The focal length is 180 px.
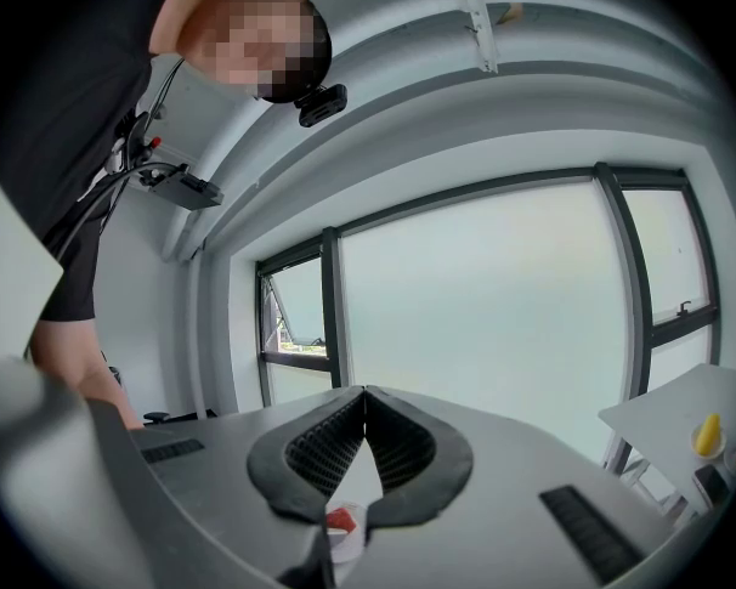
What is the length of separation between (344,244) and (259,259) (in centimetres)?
91.9

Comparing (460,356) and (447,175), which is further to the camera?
(460,356)

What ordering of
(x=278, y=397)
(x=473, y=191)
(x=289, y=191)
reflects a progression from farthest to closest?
1. (x=278, y=397)
2. (x=289, y=191)
3. (x=473, y=191)

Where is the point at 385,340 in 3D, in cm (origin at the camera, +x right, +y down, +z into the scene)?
(10.2, 26.7, 104.2)

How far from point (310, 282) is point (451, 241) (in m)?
1.018

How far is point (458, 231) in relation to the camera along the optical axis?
87.7 centimetres

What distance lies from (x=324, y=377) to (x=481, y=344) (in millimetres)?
999

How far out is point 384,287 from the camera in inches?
41.79

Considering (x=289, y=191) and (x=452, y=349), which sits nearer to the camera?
(x=452, y=349)

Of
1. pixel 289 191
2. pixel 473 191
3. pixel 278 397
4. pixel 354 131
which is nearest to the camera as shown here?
pixel 354 131

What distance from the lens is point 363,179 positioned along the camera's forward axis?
0.746 metres

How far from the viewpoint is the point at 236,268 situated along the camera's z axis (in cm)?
142.3

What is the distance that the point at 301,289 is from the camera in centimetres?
143.4

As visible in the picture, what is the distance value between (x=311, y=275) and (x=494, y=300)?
120.4 centimetres

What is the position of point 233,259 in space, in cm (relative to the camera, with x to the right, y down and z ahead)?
(-119.9, -31.5, 140.6)

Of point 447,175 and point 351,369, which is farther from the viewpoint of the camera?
point 351,369

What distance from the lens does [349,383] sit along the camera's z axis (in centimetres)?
109.8

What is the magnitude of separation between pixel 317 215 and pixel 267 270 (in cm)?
85.7

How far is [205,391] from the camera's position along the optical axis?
151.6 centimetres

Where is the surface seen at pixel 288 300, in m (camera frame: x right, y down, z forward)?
(-0.702, 0.054, 1.541)

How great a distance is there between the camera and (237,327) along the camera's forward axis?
137.7 cm

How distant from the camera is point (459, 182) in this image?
0.773 meters

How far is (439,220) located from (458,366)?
0.771 meters
